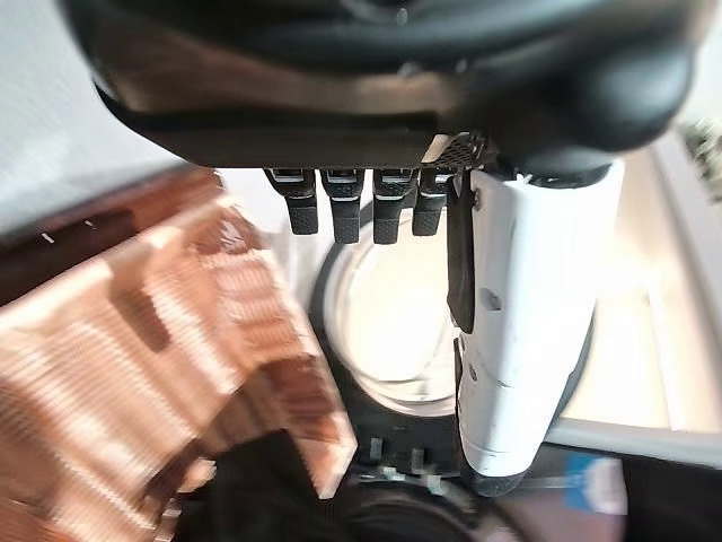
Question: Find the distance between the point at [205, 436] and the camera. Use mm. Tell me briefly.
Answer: The estimated depth of the point at [205, 436] from the camera is 357mm.

